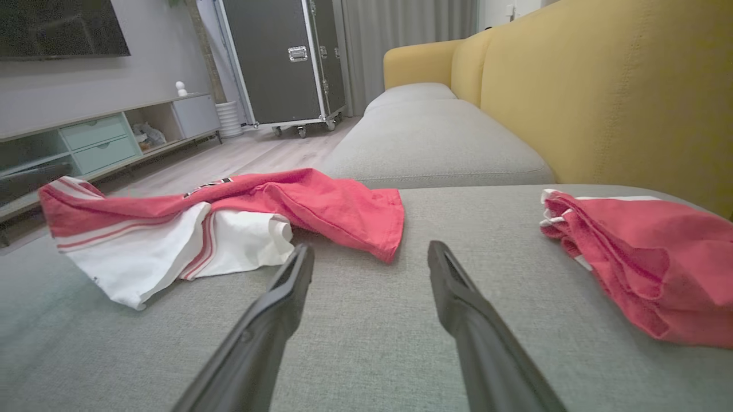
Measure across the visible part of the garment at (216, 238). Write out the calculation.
True size ≈ 34.9 cm
Edge pixels: (56, 244), (401, 232)
Size in pixels = √((401 − 56)² + (244 − 232)²) = 345 px
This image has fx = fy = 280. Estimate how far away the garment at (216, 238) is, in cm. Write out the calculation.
Distance from the camera = focal length × true size ÷ size in pixels = 280 × 34.9 ÷ 345 = 28.3 cm
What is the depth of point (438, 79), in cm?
244.1
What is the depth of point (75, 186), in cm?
29.4
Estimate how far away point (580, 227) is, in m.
0.22
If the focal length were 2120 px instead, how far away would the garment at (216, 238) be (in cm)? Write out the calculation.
Distance from the camera = focal length × true size ÷ size in pixels = 2120 × 34.9 ÷ 345 = 214.5 cm
